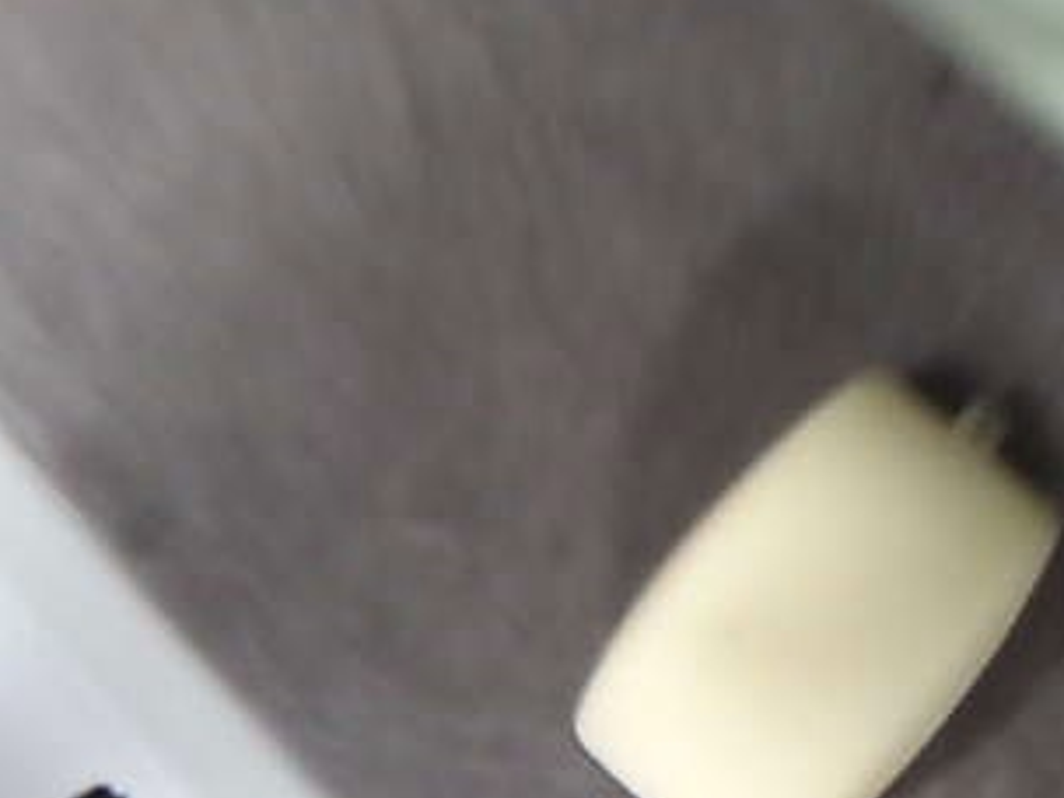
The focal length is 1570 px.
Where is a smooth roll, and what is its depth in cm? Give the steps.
Position in the image: (820, 631)
Edges: (708, 508), (946, 720)
Size in the image = √((946 − 708)² + (720 − 508)²) = 319 px
True size ≈ 3.6 cm
Distance = focal length × true size / size in the image = 1570 × 3.6 / 319 = 17.7 cm
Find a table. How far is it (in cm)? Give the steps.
Position in the image: (341, 250)
Edges: (278, 732), (886, 9)
Size in the image = √((886 − 278)² + (732 − 9)²) = 945 px
True size ≈ 14.0 cm
Distance = focal length × true size / size in the image = 1570 × 14.0 / 945 = 23.3 cm
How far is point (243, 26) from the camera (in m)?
0.246
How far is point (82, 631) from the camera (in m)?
0.256
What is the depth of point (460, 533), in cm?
23.5
